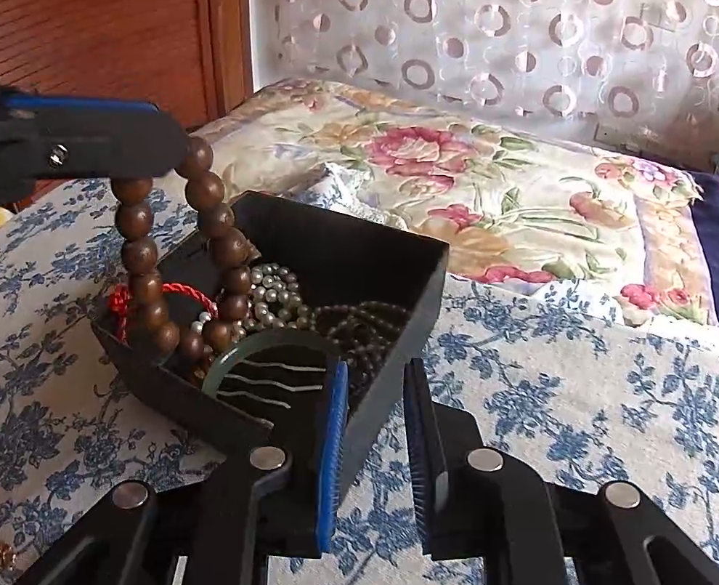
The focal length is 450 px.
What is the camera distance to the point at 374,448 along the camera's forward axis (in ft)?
0.657

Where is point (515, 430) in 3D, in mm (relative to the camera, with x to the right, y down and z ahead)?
(76, 69, 204)

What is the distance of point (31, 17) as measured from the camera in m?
0.596

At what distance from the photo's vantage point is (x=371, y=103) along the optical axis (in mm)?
1278

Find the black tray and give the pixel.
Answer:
(415, 296)

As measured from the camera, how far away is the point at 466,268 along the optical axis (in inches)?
28.50

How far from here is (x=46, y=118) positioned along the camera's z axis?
0.078 metres

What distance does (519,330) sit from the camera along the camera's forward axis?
9.95 inches

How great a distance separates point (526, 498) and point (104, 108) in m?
0.125

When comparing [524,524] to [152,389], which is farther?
[152,389]

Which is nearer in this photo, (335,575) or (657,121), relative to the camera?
(335,575)

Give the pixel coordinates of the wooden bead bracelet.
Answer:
[181,245]

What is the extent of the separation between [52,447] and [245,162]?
0.874 meters

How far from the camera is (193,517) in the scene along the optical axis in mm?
68

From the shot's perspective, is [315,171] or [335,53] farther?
[335,53]

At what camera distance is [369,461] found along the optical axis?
195 millimetres

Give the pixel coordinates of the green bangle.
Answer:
(261, 346)

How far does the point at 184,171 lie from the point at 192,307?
133 mm

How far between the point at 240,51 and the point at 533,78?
4.765 ft

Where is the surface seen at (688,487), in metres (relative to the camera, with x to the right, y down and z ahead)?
(0.165, 0.103, 0.166)
